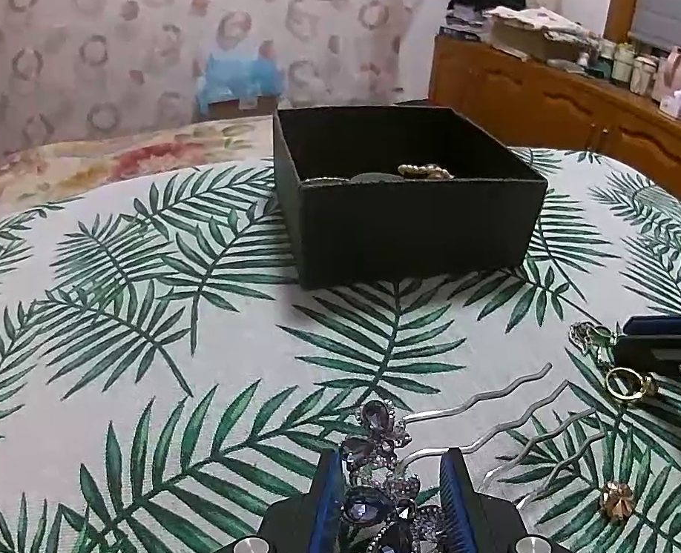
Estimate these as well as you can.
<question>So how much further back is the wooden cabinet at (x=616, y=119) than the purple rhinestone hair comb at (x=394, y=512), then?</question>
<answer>1.13 m.</answer>
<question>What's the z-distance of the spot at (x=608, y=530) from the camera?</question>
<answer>0.12 m.</answer>
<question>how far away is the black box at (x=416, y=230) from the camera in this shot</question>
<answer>0.22 m.</answer>
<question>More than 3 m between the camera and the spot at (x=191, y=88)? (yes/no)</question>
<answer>No.</answer>
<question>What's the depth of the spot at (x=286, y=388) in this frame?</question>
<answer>0.18 m.</answer>
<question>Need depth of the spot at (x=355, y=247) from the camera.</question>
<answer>0.22 m.</answer>
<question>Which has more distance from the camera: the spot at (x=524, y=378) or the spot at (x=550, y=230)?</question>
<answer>The spot at (x=550, y=230).</answer>
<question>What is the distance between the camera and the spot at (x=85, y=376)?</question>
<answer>0.18 m.</answer>
